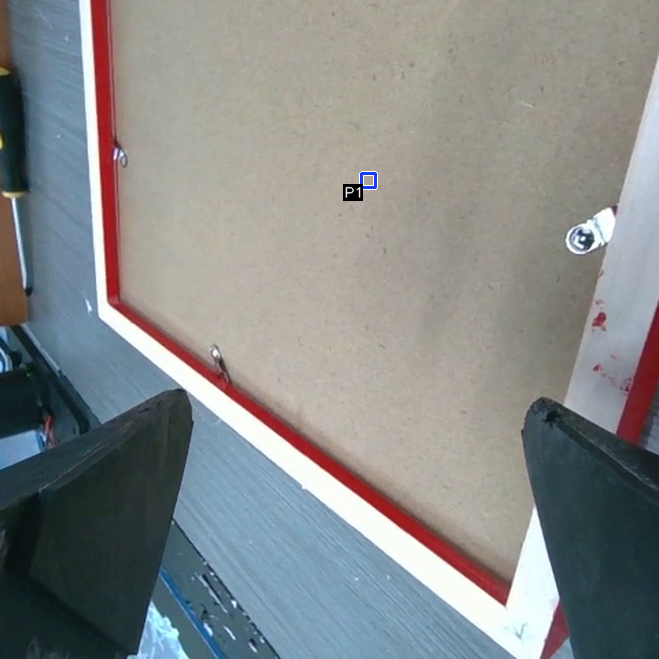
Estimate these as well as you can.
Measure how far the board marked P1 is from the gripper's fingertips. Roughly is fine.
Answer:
The fingertips are 9 centimetres from the board marked P1.
